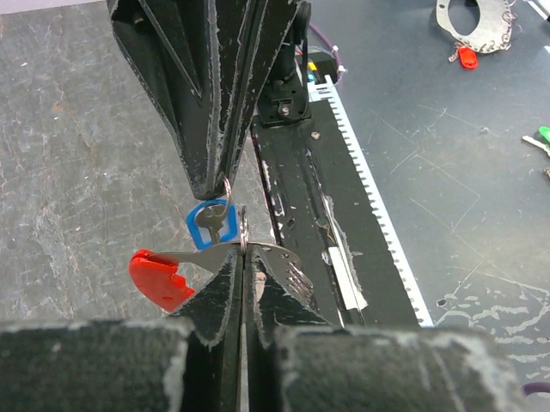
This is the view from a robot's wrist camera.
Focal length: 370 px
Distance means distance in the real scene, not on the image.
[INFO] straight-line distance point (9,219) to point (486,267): 21.4 in
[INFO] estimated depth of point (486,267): 16.1 in
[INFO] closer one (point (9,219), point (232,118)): Point (232,118)
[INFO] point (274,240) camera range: 16.4 in
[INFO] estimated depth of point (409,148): 19.2 in
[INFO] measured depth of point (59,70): 21.6 in
